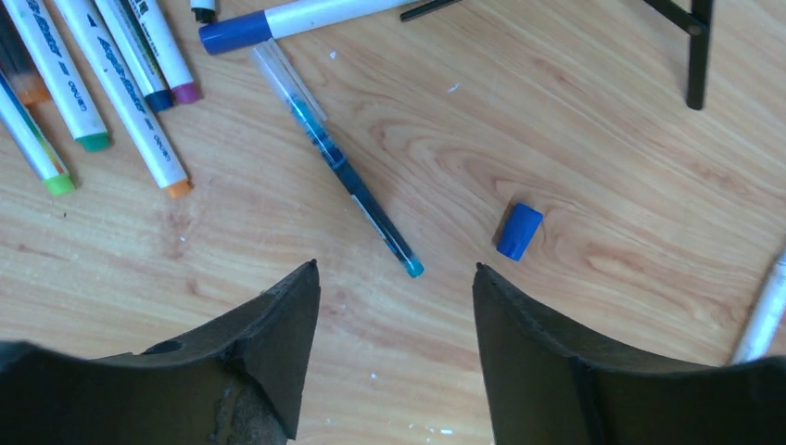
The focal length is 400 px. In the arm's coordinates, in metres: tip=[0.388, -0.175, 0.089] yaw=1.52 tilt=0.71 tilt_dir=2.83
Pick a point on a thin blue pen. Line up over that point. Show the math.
Thin blue pen: at (276, 69)
Spot straight below the gripper: (365, 229)
Error right in the picture ≈ -0.044 m
Error up in the picture ≈ 0.080 m
Picture right, in the arm's axes = (cos(yaw), sin(yaw)) = (cos(1.52), sin(1.52)) = (0.051, 0.999)
Picture up, in the arm's axes = (-sin(yaw), cos(yaw)) = (-0.999, 0.051)
Move = error right × picture right + error up × picture up = -0.044 × (0.051, 0.999) + 0.080 × (-0.999, 0.051) = (-0.082, -0.040) m
Goal = tip + move = (0.388, -0.175) + (-0.082, -0.040) = (0.306, -0.215) m
Length of the move = √((-0.082)² + (-0.040)²) = 0.091 m
Lined up to begin with (within 0.02 m)? 0.091 ≥ 0.02, so no
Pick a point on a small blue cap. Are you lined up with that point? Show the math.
Small blue cap: at (159, 99)
Spot straight below the gripper: (365, 229)
Error right in the picture ≈ -0.095 m
Error up in the picture ≈ 0.064 m
Picture right, in the arm's axes = (cos(yaw), sin(yaw)) = (cos(1.52), sin(1.52)) = (0.051, 0.999)
Picture up, in the arm's axes = (-sin(yaw), cos(yaw)) = (-0.999, 0.051)
Move = error right × picture right + error up × picture up = -0.095 × (0.051, 0.999) + 0.064 × (-0.999, 0.051) = (-0.069, -0.092) m
Goal = tip + move = (0.388, -0.175) + (-0.069, -0.092) = (0.319, -0.267) m
Length of the move = √((-0.069)² + (-0.092)²) = 0.115 m
Lined up (within 0.02 m)? 0.115 ≥ 0.02, so no
